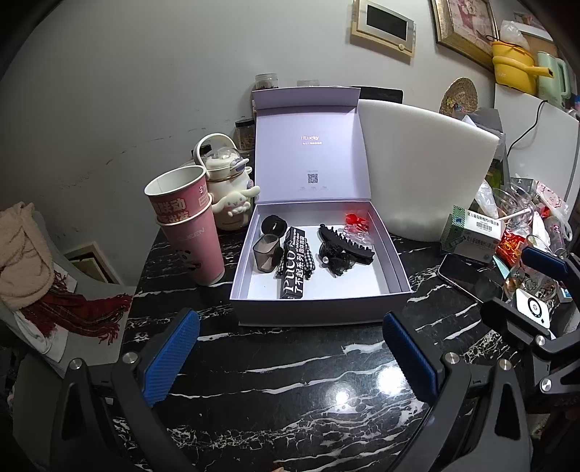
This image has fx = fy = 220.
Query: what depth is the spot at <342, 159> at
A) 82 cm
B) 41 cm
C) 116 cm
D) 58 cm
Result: B) 41 cm
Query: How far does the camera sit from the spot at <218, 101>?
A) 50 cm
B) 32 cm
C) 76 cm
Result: A) 50 cm
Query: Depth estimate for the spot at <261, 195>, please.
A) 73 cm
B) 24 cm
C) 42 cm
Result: C) 42 cm
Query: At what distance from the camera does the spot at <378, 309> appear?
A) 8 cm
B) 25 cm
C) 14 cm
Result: B) 25 cm
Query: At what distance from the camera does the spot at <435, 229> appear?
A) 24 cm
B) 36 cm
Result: B) 36 cm
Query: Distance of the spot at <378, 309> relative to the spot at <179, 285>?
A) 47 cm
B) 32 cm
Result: B) 32 cm
